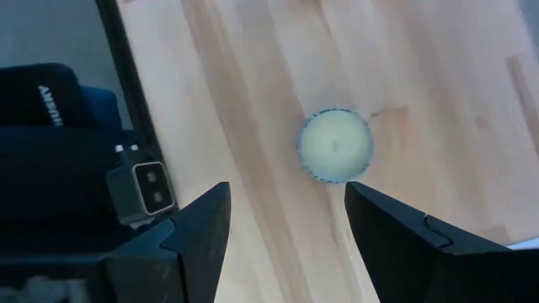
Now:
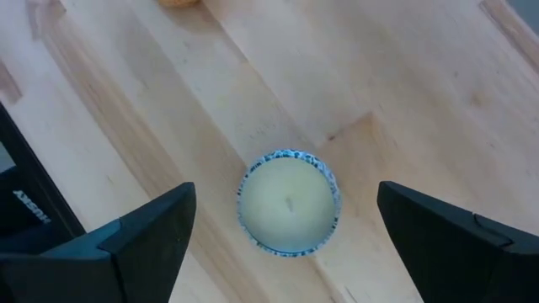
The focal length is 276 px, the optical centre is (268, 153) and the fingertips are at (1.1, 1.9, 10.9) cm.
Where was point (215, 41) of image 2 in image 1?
[312, 14]
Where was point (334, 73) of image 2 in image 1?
[391, 70]
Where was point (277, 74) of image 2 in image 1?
[350, 53]
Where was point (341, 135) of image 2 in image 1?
[381, 116]
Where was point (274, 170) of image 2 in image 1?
[331, 118]
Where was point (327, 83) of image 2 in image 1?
[384, 75]
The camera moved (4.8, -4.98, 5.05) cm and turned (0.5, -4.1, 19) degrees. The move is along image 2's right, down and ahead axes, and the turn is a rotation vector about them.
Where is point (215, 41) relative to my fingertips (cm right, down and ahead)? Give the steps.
Same point in image 1: (312, 14)
Lens distortion: small
Corrected for the turn = (312, 14) rotated by (-0.5, 4.1, -19) degrees = (284, 6)
Disparity in x = 284 - 215 = 69 px
Pixels from centre = 284 - 268 = 16 px
Depth = (focal length · move right - pixels from centre · move ahead) / disparity = (276 · 4.8 - 16 · 5.05) / 69 = (1324.8 - 80.8) / 69 = 1244 / 69 = 18.0 cm
Right of the camera = (x - centre x) · depth / focal length = (215 - 268) · 18.0 / 276 = -3.5 cm
Down from the camera = (y - centre y) · depth / focal length = (41 - 153) · 18.0 / 276 = -7.3 cm
Offset = (right, down, depth) - fingertips = (-3.5, -7.3, 18.0) - (1.1, 1.9, 10.9) = (-4.6, -9.2, 7.1) cm
Between the fingers? no
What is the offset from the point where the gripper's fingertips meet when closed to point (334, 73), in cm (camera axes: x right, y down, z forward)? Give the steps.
Same point in image 1: (391, 70)
Lens distortion: small
Corrected for the turn = (391, 70) rotated by (-0.5, 4.1, -19) degrees = (380, 30)
Disparity in x = 380 - 334 = 46 px
Pixels from centre = 380 - 268 = 112 px
Depth = (focal length · move right - pixels from centre · move ahead) / disparity = (276 · 4.8 - 112 · 5.05) / 46 = (1324.8 - 565.6) / 46 = 759.2 / 46 = 16.5 cm
Right of the camera = (x - centre x) · depth / focal length = (334 - 268) · 16.5 / 276 = 3.9 cm
Down from the camera = (y - centre y) · depth / focal length = (73 - 153) · 16.5 / 276 = -4.8 cm
Offset = (right, down, depth) - fingertips = (3.9, -4.8, 16.5) - (1.1, 1.9, 10.9) = (2.8, -6.7, 5.6) cm
Between the fingers? no
